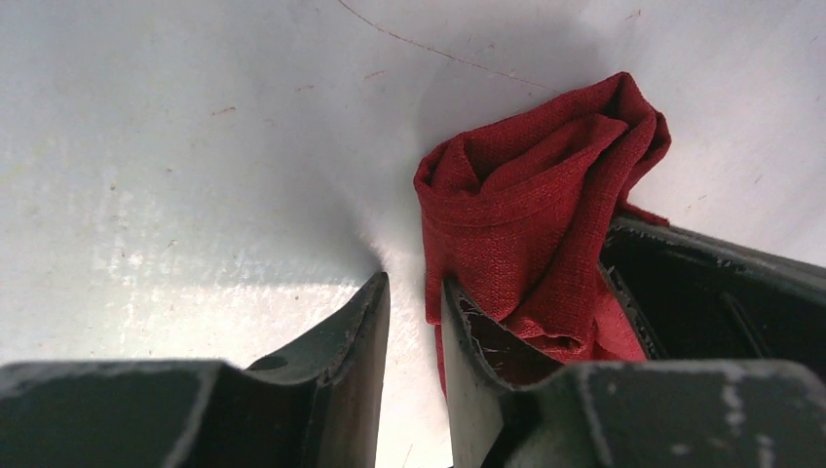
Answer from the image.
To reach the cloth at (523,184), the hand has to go right.
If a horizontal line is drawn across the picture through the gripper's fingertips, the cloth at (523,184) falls above it.
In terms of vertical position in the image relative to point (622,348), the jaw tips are further up.
